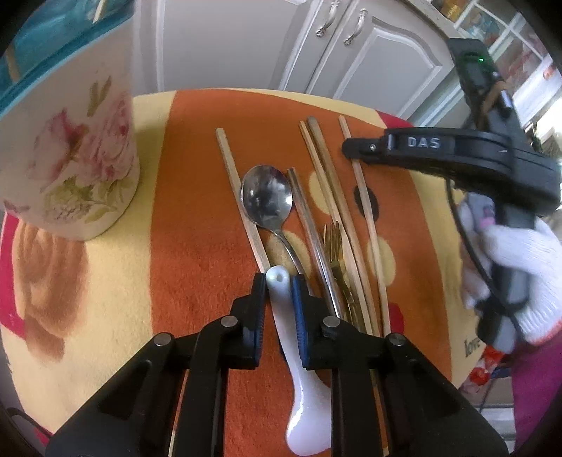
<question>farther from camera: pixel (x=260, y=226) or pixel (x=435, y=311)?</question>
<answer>pixel (x=435, y=311)</answer>
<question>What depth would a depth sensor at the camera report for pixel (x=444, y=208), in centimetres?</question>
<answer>22.1</answer>
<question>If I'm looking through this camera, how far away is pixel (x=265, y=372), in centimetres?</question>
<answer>10.8</answer>
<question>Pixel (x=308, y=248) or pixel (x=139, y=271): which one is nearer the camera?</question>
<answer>pixel (x=139, y=271)</answer>
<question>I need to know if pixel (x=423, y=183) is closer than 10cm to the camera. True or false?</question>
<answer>False.</answer>
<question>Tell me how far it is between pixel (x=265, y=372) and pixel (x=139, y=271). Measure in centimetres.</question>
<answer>9.6</answer>
